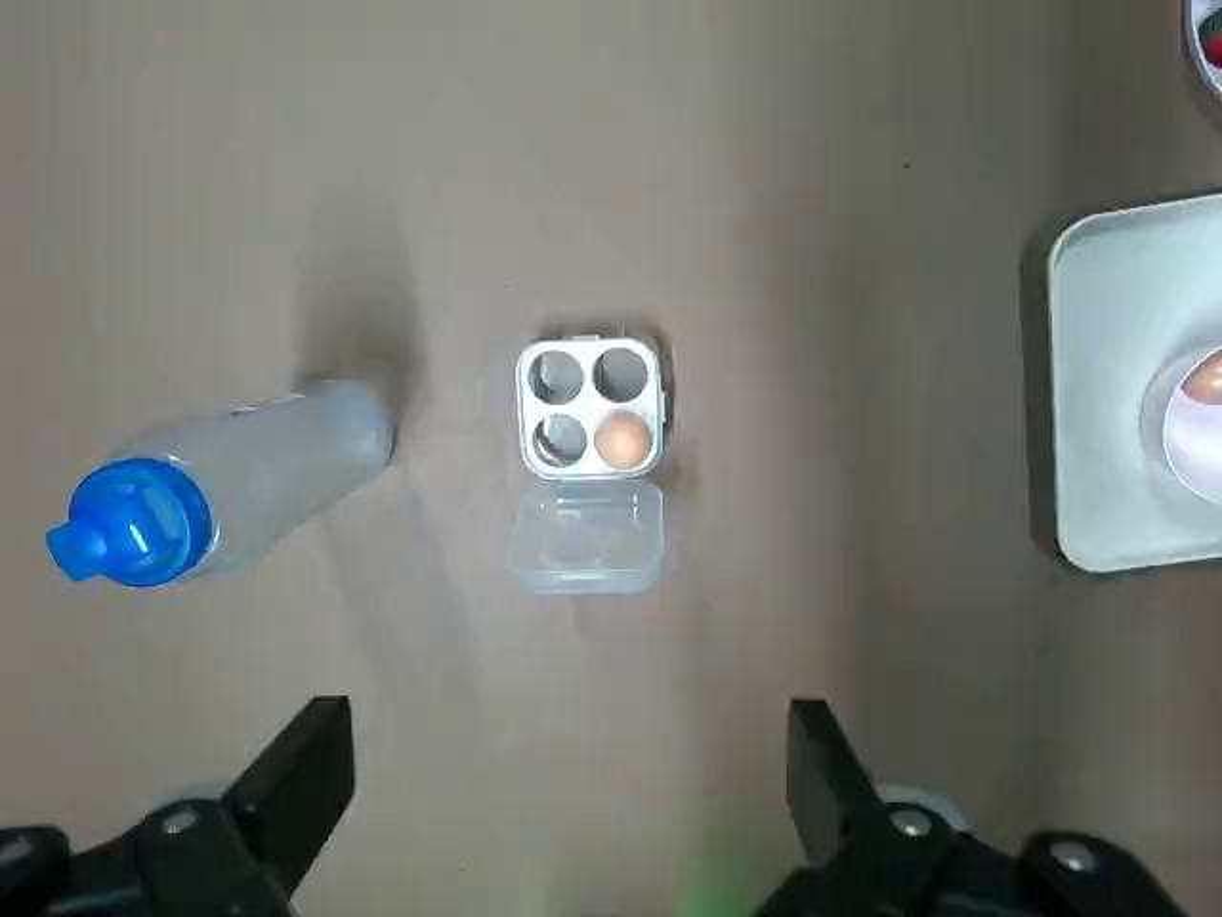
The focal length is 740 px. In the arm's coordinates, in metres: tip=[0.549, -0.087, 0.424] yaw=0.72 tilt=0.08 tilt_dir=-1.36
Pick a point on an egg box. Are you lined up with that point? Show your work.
Egg box: at (590, 405)
Going straight down, the gripper lands at: (633, 432)
Gap right in the picture ~ -0.032 m
Gap up in the picture ~ 0.018 m
Picture right, in the arm's axes = (cos(yaw), sin(yaw)) = (cos(0.72), sin(0.72)) = (0.752, 0.659)
Picture up, in the arm's axes = (-sin(yaw), cos(yaw)) = (-0.659, 0.752)
Move = gap right * picture right + gap up * picture up = -0.032 * (0.752, 0.659) + 0.018 * (-0.659, 0.752) = (-0.036, -0.008) m
Goal = tip + move = (0.549, -0.087) + (-0.036, -0.008) = (0.513, -0.095) m
Distance to move = sqrt((-0.036)**2 + (-0.008)**2) = 0.037 m
Lined up (within 0.02 m)? 0.037 >= 0.02, so no
